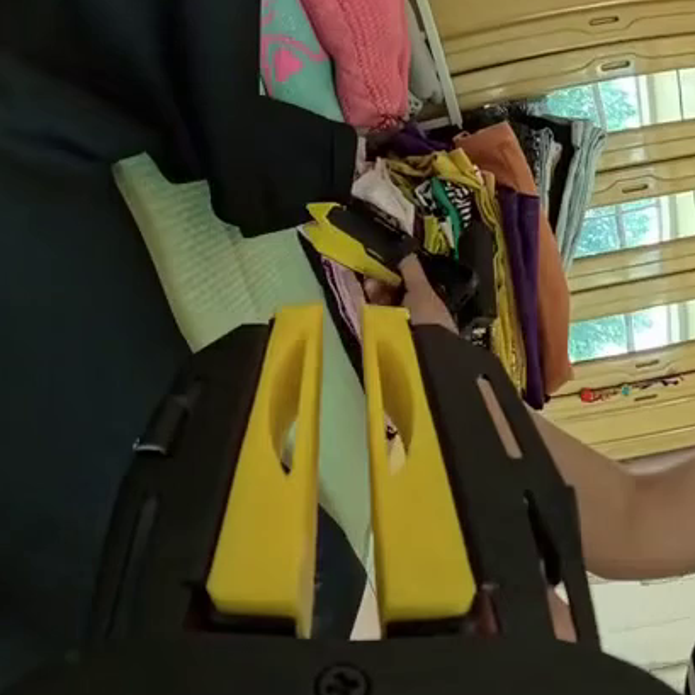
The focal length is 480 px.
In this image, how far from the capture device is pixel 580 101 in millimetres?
1006

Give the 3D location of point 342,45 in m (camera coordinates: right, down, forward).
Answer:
(-0.006, -0.319, 0.443)

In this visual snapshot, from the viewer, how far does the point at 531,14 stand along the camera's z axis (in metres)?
0.919

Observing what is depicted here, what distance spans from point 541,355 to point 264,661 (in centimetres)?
61.2

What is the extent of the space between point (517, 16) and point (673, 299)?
2.952ft

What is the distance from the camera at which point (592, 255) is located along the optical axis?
1.208 metres

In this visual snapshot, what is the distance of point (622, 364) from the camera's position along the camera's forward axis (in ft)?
4.331

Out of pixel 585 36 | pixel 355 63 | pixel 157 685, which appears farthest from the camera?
pixel 585 36

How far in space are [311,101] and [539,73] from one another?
2.687 feet

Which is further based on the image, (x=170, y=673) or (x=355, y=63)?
(x=355, y=63)

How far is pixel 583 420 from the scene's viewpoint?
143.2cm

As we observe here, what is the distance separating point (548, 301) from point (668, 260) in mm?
896

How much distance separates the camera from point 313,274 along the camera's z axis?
0.535m

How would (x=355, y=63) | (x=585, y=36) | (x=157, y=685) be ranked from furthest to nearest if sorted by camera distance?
(x=585, y=36) → (x=355, y=63) → (x=157, y=685)

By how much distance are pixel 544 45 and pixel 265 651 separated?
4.157 feet

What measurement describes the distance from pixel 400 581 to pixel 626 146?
131.7cm

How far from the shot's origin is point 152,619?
5.9 centimetres

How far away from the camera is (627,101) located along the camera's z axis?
0.978 metres

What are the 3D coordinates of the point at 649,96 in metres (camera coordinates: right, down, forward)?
(0.767, -0.626, 0.956)

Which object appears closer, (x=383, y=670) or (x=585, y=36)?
(x=383, y=670)

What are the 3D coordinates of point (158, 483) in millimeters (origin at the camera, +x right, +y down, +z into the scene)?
(-32, 23, 76)

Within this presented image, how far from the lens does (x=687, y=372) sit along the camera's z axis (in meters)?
1.290

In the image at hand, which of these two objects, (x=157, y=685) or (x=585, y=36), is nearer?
(x=157, y=685)
